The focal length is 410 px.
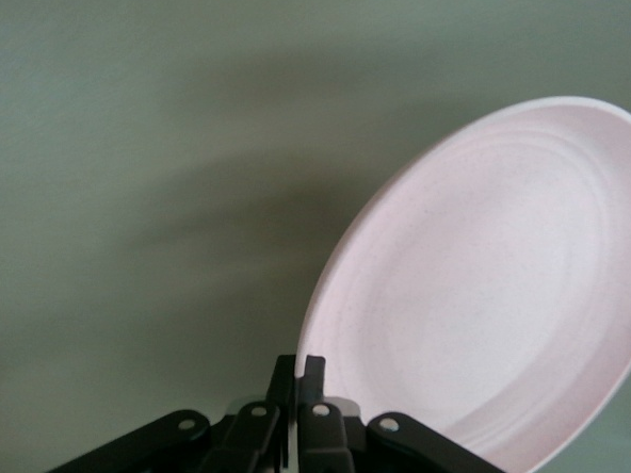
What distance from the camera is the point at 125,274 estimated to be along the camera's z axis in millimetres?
271

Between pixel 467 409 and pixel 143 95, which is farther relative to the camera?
pixel 143 95

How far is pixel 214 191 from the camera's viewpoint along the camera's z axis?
26.9 centimetres

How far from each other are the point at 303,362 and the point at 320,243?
0.17m

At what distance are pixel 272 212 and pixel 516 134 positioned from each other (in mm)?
170

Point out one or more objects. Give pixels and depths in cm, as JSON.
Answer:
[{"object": "plate", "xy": [503, 289], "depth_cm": 18.5}]

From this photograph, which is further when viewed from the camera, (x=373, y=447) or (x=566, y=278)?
(x=566, y=278)

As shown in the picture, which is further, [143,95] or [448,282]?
[143,95]

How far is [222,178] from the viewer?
0.27 meters

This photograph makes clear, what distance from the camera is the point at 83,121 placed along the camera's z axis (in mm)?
238

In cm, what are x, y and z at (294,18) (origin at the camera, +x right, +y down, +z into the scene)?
(-1.3, -13.2, 25.0)

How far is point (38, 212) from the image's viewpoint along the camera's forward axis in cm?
24.6

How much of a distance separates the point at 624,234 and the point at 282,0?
220 mm

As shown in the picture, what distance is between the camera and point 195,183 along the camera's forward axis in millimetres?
265

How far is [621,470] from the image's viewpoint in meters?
0.51

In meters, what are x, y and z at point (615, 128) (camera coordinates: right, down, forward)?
(0.112, -0.040, 0.150)

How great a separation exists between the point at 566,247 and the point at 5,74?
295 millimetres

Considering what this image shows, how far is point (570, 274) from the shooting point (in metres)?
0.19
